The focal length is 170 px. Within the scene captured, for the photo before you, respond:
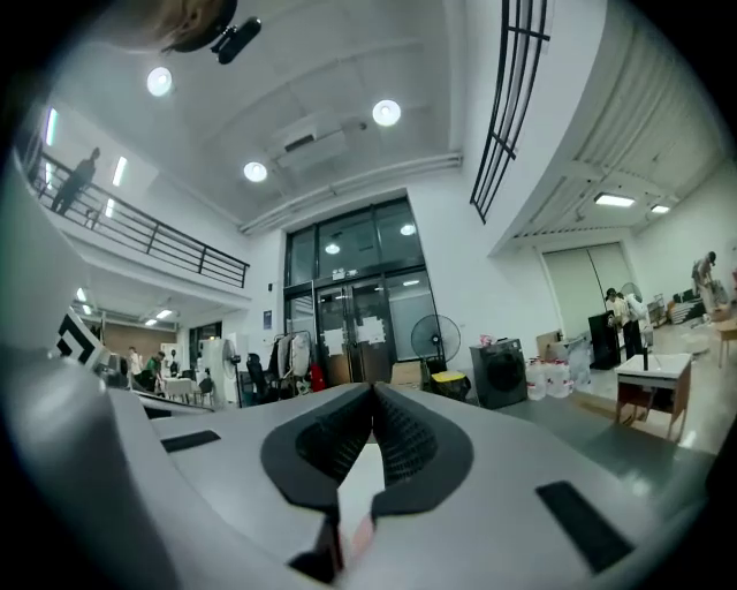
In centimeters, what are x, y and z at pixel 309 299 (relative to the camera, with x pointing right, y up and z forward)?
(-171.7, -2.9, 455.2)

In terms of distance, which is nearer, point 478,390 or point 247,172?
point 478,390

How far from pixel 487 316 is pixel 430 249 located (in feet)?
5.929

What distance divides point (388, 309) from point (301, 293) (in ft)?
8.061

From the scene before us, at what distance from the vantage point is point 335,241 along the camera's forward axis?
4.735 m

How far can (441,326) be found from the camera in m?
3.235

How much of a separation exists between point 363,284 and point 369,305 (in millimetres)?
556

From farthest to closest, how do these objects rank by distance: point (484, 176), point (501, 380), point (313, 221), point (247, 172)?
1. point (313, 221)
2. point (247, 172)
3. point (484, 176)
4. point (501, 380)

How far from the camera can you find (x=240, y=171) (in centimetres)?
372.9

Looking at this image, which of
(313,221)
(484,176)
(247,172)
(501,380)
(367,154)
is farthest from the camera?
(313,221)

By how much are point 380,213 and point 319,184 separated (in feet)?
7.017

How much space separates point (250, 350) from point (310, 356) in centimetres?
204.6

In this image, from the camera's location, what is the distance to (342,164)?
4.276 meters

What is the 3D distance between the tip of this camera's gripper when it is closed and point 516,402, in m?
3.116

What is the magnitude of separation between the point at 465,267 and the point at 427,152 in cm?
326.0

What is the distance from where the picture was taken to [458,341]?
9.867 feet

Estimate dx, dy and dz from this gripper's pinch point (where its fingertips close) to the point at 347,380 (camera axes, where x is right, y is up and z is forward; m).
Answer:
(-0.578, -1.840, 3.641)

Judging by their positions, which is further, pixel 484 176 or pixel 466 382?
pixel 484 176

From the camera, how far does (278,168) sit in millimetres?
4003

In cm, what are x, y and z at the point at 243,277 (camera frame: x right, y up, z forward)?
(-410.6, 66.4, 479.0)

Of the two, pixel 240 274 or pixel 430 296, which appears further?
pixel 240 274

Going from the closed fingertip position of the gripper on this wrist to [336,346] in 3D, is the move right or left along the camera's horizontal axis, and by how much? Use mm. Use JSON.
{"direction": "left", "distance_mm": 839}

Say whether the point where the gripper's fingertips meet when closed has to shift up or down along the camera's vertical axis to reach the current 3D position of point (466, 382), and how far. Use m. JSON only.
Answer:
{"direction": "down", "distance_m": 1.120}

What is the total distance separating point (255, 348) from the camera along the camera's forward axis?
422.8 cm

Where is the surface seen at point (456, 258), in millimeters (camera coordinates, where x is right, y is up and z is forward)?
(1750, 822, 3398)

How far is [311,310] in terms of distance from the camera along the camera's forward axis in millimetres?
4450

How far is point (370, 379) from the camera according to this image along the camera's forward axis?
3620 mm
